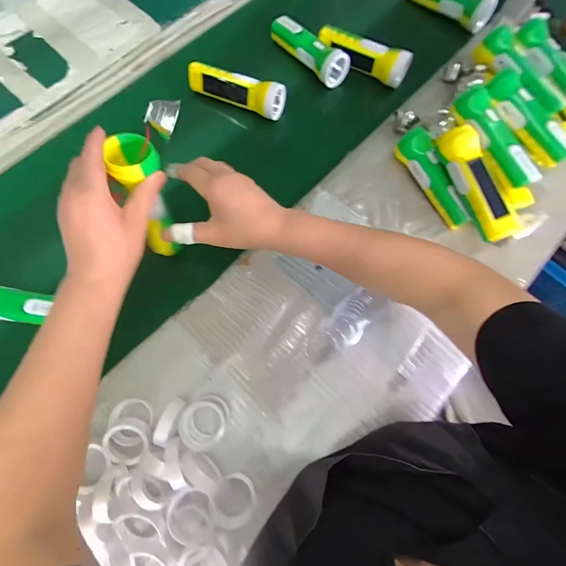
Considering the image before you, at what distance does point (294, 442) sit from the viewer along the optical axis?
0.366 meters

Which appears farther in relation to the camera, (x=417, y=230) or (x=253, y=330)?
(x=417, y=230)

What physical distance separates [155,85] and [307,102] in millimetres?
281

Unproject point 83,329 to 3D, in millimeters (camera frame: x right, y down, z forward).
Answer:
(-164, 39, 237)

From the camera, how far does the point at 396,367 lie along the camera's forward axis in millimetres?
393

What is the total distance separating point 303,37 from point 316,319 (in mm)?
512

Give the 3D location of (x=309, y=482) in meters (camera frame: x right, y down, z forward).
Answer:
(0.024, 0.181, 0.262)

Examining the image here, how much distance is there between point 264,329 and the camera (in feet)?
1.313

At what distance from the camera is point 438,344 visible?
0.407m

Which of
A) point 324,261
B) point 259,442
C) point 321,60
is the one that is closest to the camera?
point 324,261

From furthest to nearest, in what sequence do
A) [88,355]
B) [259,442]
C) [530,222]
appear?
[530,222], [259,442], [88,355]

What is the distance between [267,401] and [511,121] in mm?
553

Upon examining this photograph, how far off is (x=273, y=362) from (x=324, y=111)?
0.471 m

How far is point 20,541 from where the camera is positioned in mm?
180

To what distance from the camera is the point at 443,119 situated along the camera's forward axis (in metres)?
0.479

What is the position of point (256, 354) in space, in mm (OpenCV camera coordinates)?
(-36, 98, 391)

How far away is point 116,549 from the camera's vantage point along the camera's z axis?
302 mm

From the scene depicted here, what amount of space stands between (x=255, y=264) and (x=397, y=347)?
23.1 cm

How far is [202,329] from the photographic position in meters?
0.400

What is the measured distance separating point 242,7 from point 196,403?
736mm

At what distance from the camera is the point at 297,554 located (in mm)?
211

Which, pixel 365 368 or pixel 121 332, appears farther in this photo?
pixel 121 332

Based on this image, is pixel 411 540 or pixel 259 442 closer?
pixel 411 540
